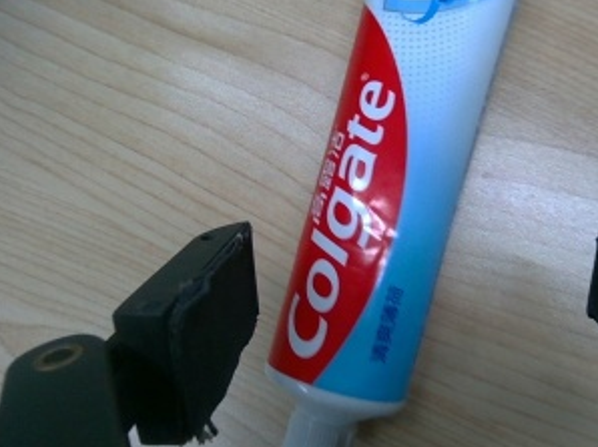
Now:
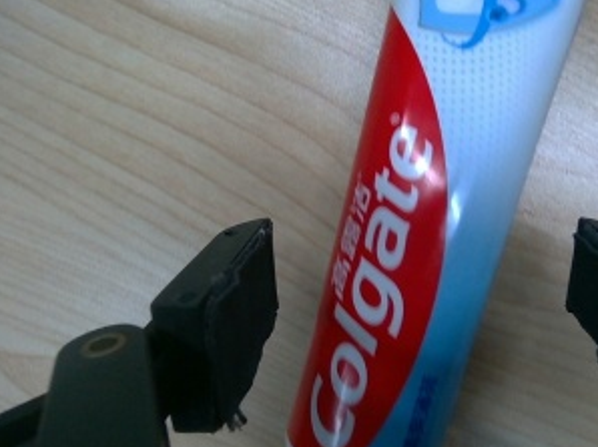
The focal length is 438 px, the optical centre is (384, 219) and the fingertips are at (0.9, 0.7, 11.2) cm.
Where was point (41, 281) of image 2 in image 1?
[50, 254]
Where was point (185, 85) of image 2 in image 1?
[195, 81]
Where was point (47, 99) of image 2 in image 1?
[76, 96]
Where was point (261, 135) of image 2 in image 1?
[257, 119]
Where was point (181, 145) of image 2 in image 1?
[188, 130]
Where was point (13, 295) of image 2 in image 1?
[22, 268]
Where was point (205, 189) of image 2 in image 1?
[205, 165]
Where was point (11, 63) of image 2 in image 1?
[49, 69]
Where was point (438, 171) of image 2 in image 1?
[399, 111]
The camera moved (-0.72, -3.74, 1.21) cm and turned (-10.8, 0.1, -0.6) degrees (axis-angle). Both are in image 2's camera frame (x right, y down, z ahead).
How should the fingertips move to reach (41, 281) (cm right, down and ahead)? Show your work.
Match in image 1: (50, 254)
Lens distortion: small
Corrected for the turn = (50, 254) rotated by (10.8, -0.1, 0.6) degrees = (48, 168)
Disparity in y = 168 - 281 = -113 px
Pixels from centre = 168 - 219 = -51 px
Depth = (focal length × move down - pixels from centre × move ahead) / disparity = (438 × (-3.74) - (-51) × 1.21) / (-113) = (-1638.12 - (-61.71)) / (-113) = -1576.41 / (-113) = 14.0 cm
Right of the camera = (x - centre x) × depth / focal length = (41 - 384) × 14.0 / 438 = -11.0 cm
Down from the camera = (y - centre y) × depth / focal length = (281 - 219) × 14.0 / 438 = 2.0 cm
Offset = (right, down, depth) - fingertips = (-11.0, 2.0, 14.0) - (0.9, 0.7, 11.2) = (-11.9, 1.3, 2.8) cm
Between the fingers? no
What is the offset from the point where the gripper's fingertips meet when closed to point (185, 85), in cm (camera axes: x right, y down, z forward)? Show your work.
Match in image 1: (195, 81)
Lens distortion: small
Corrected for the turn = (195, 81) rotated by (10.8, -0.1, 0.6) degrees = (180, -19)
Disparity in y = -19 - 85 = -104 px
Pixels from centre = -19 - 219 = -238 px
Depth = (focal length × move down - pixels from centre × move ahead) / disparity = (438 × (-3.74) - (-238) × 1.21) / (-104) = (-1638.12 - (-287.98)) / (-104) = -1350.14 / (-104) = 13.0 cm
Right of the camera = (x - centre x) × depth / focal length = (185 - 384) × 13.0 / 438 = -5.9 cm
Down from the camera = (y - centre y) × depth / focal length = (85 - 219) × 13.0 / 438 = -4.0 cm
Offset = (right, down, depth) - fingertips = (-5.9, -4.0, 13.0) - (0.9, 0.7, 11.2) = (-6.8, -4.7, 1.8) cm
Between the fingers? no
